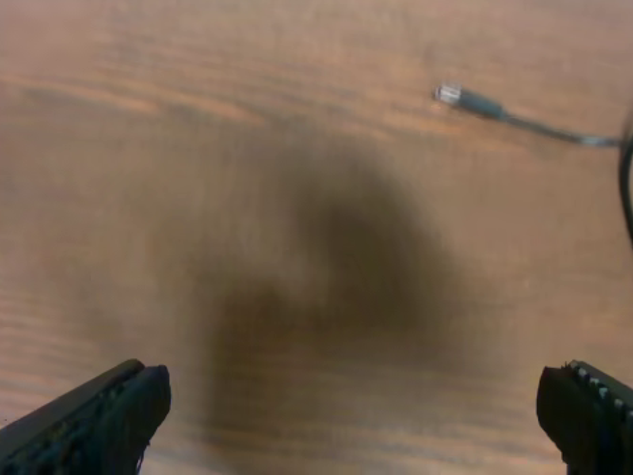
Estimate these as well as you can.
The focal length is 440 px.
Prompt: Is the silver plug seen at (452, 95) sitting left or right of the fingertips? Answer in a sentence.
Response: Compared with the jaws, the silver plug seen at (452, 95) is off to the right.

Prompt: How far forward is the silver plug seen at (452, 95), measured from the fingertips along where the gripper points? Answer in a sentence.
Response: Ignoring sideways offset, the silver plug seen at (452, 95) is ahead of the fingertips along the approach axis by 219 mm.

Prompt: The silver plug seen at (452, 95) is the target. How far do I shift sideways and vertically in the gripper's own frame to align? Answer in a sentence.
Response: The in-plane displacement from the gripper axis to the silver plug seen at (452, 95) amounts to 61 mm to the right and 26 mm up.

